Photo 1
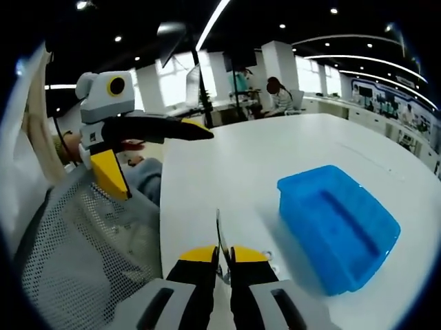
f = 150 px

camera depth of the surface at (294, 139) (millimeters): 444
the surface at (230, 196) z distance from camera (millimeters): 254
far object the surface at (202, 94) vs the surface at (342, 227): surface at (202, 94)
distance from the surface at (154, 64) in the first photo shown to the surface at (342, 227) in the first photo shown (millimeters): 4756
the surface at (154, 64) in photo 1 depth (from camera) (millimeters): 2882
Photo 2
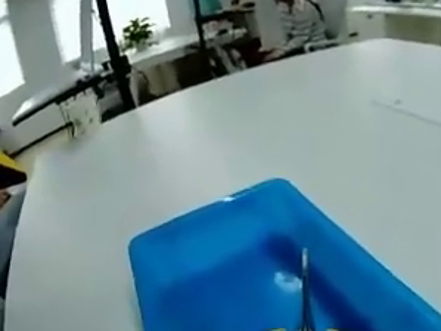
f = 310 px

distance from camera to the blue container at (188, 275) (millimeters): 223
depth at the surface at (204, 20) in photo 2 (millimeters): 1801
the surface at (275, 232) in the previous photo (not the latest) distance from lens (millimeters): 177
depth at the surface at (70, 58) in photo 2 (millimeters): 3699
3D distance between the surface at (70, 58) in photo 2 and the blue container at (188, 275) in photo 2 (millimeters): 4320
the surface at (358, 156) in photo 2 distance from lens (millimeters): 323
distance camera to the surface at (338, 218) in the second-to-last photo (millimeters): 162
